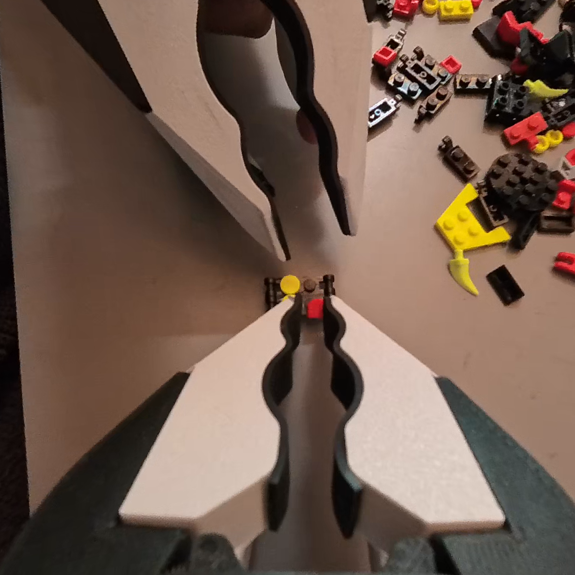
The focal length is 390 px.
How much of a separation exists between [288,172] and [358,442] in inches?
5.52

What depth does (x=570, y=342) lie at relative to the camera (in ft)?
0.523

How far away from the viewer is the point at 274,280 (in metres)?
0.163

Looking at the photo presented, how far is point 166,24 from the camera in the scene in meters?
0.116

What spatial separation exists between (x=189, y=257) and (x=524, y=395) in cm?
15.3

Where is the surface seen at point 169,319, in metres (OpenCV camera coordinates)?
(-0.048, 0.015, 0.167)

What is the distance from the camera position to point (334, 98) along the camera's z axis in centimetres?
12.9

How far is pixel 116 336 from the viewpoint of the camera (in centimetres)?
16.5

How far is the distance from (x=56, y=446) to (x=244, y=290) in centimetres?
9.4

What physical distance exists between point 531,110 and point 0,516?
0.932 ft

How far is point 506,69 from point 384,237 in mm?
110

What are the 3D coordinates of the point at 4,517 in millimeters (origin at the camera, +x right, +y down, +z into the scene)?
(-106, 87, 147)

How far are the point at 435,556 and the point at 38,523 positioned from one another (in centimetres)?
6.3

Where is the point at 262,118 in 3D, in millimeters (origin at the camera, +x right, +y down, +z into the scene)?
(-11, -76, 195)

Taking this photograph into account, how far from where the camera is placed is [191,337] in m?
0.164

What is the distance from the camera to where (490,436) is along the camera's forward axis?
0.073 meters

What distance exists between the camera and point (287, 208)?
0.595 ft

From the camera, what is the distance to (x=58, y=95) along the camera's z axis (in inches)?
7.86
